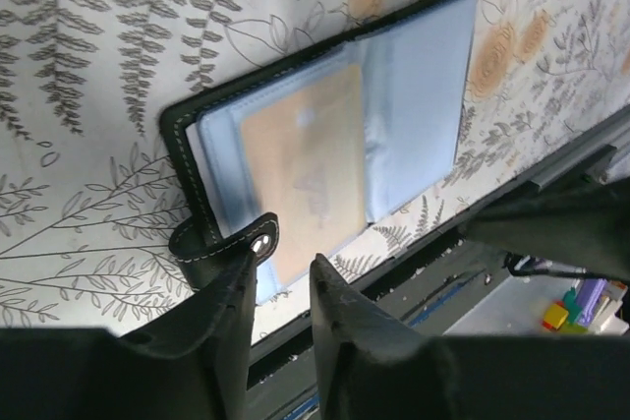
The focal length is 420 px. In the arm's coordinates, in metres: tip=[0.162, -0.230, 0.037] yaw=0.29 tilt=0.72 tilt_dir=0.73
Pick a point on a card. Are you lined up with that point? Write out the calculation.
Card: at (304, 133)
Spot straight below the gripper: (258, 242)
Offset right in the picture: about 0.026 m
Offset up in the picture: about 0.035 m
Picture right, in the arm's axes = (cos(yaw), sin(yaw)) = (cos(0.29), sin(0.29)) = (0.958, 0.286)
Picture up, in the arm's axes = (-sin(yaw), cos(yaw)) = (-0.286, 0.958)
Move = offset right * picture right + offset up * picture up = 0.026 * (0.958, 0.286) + 0.035 * (-0.286, 0.958) = (0.015, 0.041) m
New position = tip + move = (0.162, -0.230) + (0.015, 0.041) = (0.177, -0.189) m
Length of the move = sqrt(0.015^2 + 0.041^2) = 0.044 m
Lined up (within 0.02 m)? 0.044 >= 0.02, so no
